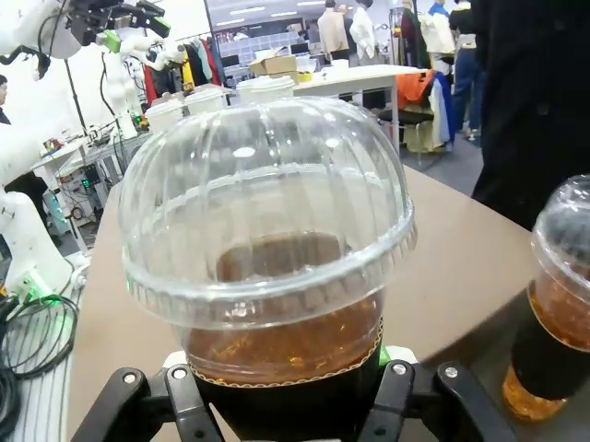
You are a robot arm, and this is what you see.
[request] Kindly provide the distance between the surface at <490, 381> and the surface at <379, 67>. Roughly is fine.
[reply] approx. 246 cm
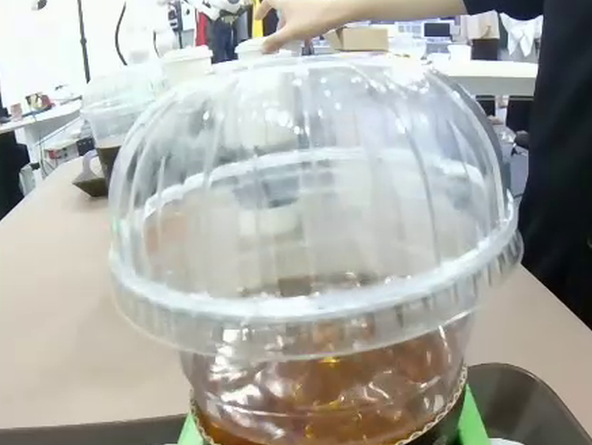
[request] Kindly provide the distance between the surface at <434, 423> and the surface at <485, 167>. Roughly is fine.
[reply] approx. 5 cm
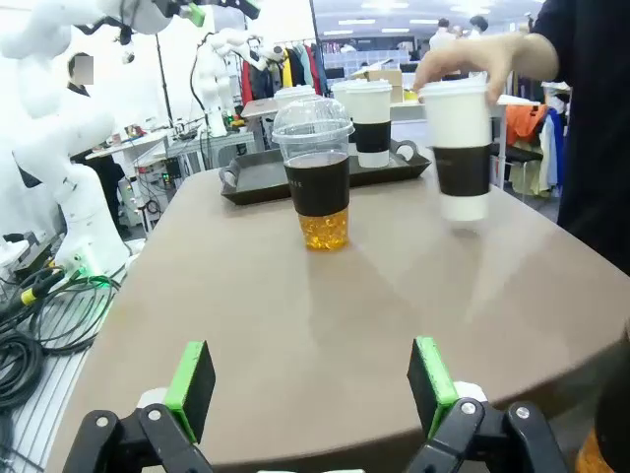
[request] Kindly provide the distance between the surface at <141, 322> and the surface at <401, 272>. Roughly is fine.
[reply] approx. 28 cm
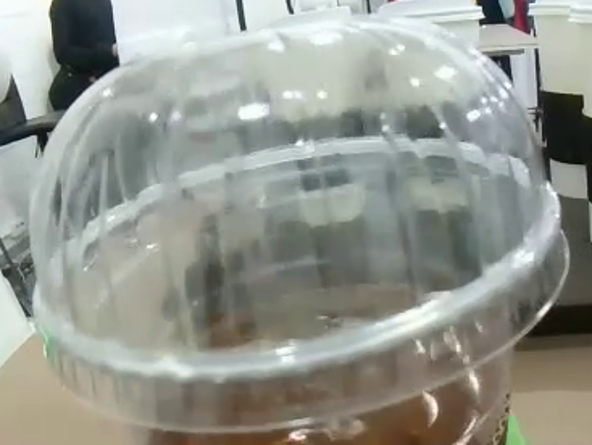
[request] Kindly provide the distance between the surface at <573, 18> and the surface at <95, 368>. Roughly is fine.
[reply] approx. 34 cm
